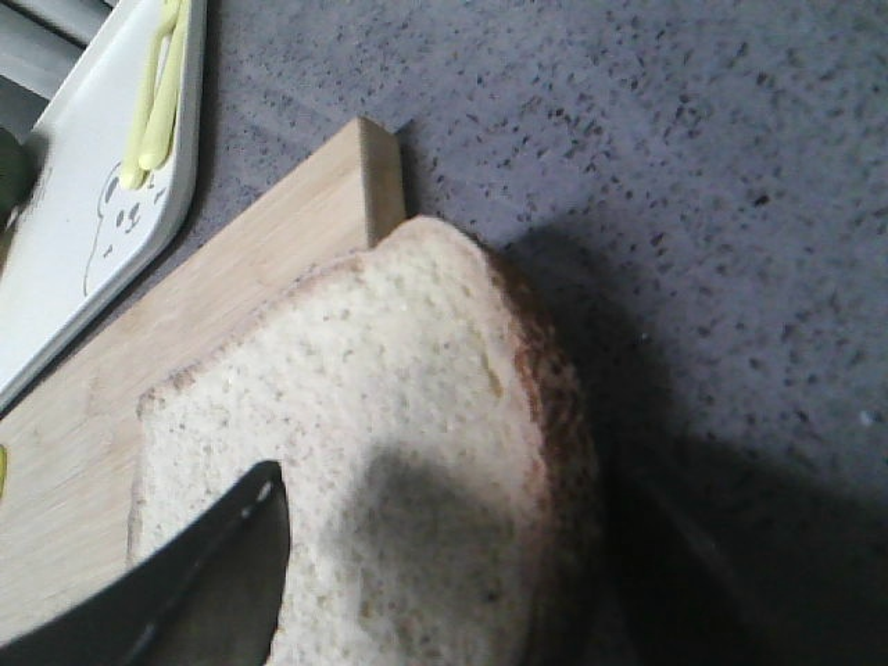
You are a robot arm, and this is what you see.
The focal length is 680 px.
Input: Determine the axial distance between the fingertips and the bread at x=405, y=382. (Unit: centimetres) Number only.
Output: 2.1
Input: Sideways, where's the bread at x=405, y=382 compared to the fingertips? (Unit: centimetres) Number only. Count right as positive.
Output: -1.0
Input: Would you need to slide right to line up with the cutting board at x=72, y=437?
Output: No
Input: Depth estimate for the cutting board at x=72, y=437, please. (Unit: centimetres) Number only.
Output: 28.9
